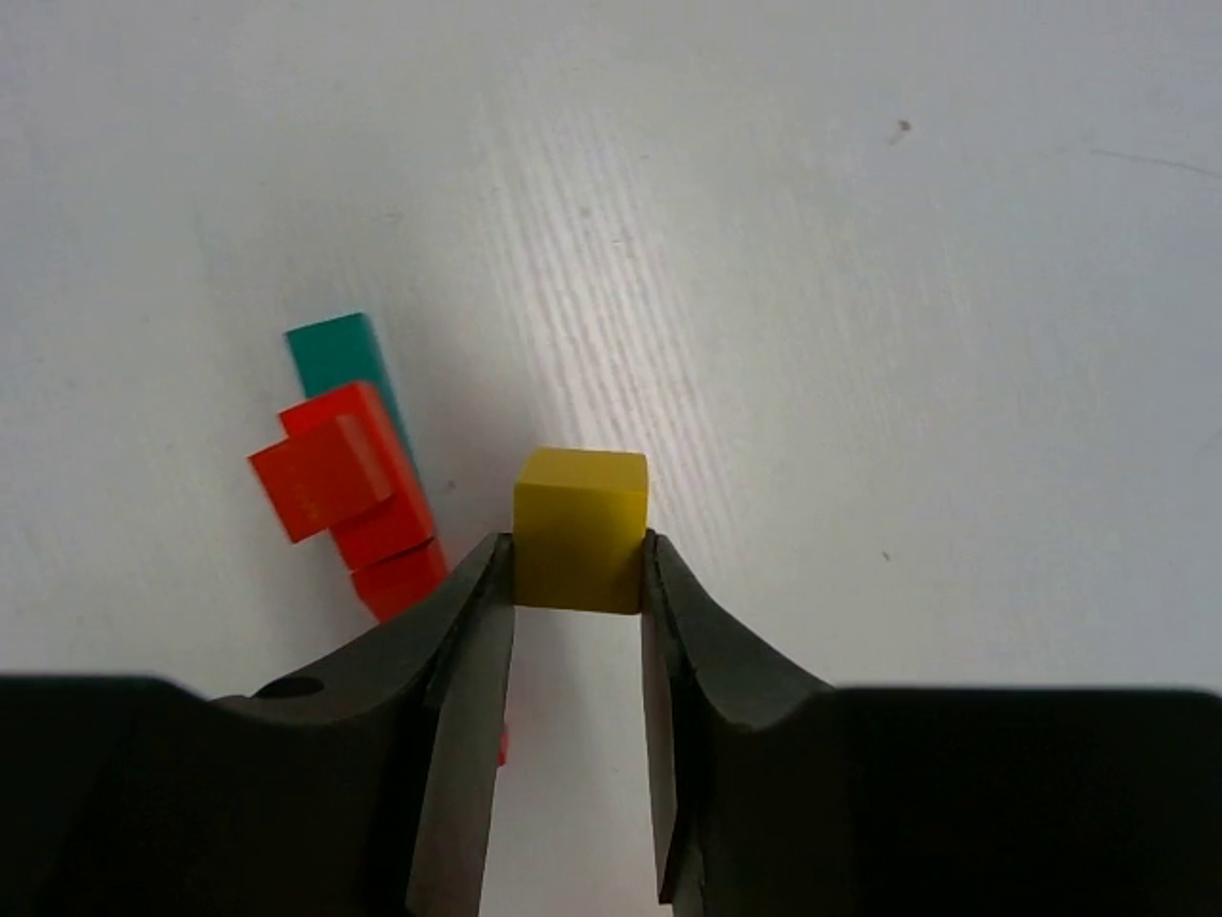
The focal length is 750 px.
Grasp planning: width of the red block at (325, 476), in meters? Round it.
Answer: 0.03 m
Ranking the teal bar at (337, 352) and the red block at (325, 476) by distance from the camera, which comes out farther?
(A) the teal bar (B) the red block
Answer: A
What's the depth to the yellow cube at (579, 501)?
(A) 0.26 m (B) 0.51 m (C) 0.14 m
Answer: C
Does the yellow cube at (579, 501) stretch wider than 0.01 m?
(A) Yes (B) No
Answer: A
